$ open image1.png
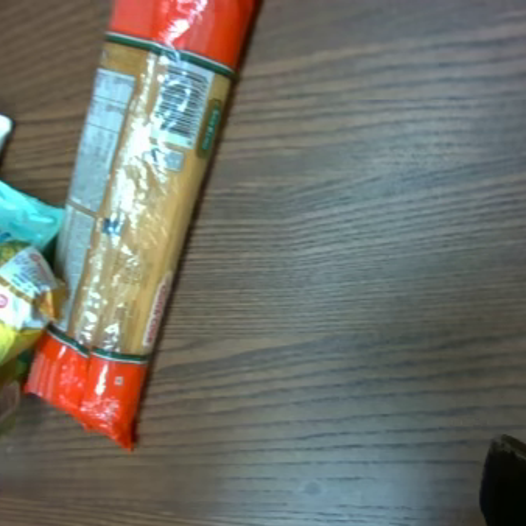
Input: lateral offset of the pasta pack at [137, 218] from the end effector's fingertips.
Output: left by 2.3 in
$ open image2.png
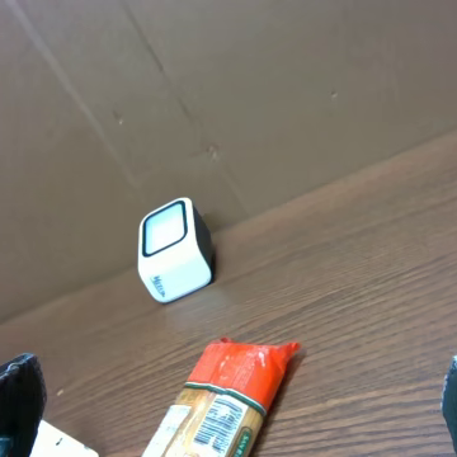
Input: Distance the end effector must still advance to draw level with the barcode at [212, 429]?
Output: about 5.2 in
